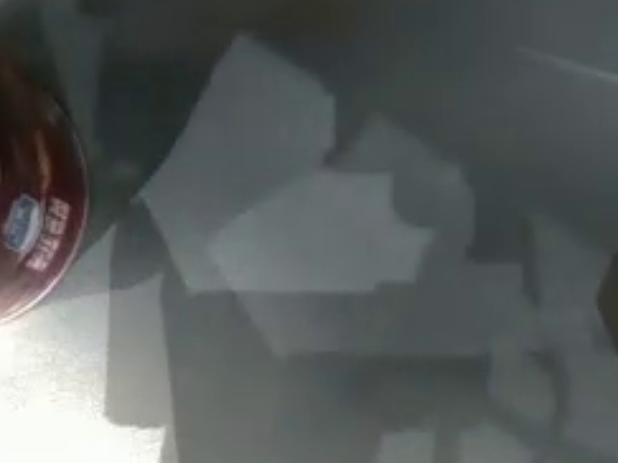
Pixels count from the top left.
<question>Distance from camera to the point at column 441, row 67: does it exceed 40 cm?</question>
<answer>No.</answer>
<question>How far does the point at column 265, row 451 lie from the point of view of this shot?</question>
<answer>Approx. 20.9 cm.</answer>
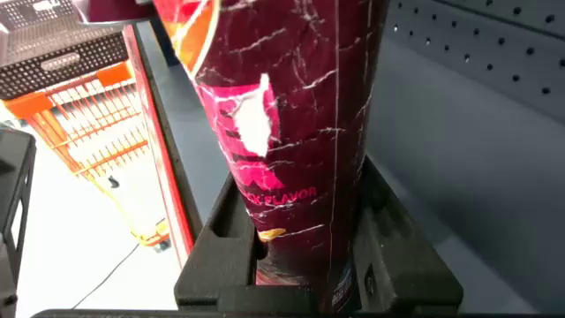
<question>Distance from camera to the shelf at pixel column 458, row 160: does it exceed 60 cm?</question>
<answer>No.</answer>
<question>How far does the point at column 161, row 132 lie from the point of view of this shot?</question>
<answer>Approx. 30.6 cm.</answer>
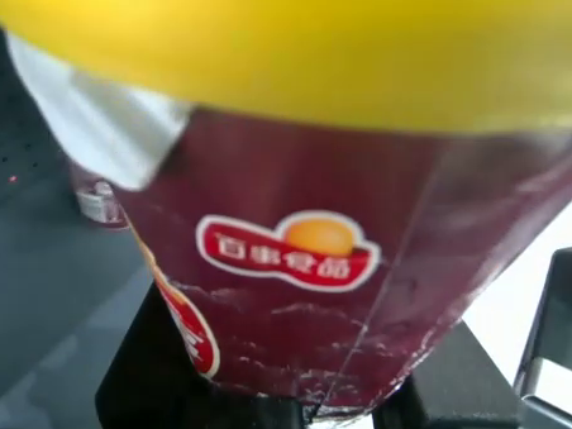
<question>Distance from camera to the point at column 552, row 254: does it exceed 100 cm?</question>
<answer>No.</answer>
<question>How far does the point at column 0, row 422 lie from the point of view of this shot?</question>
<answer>Approx. 26.5 cm.</answer>
